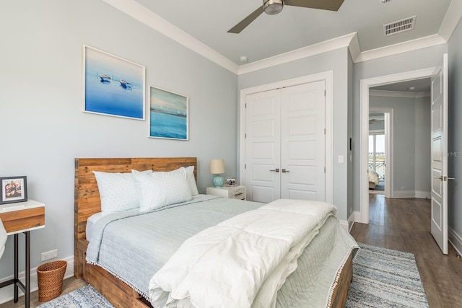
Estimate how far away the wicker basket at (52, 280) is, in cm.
178.8
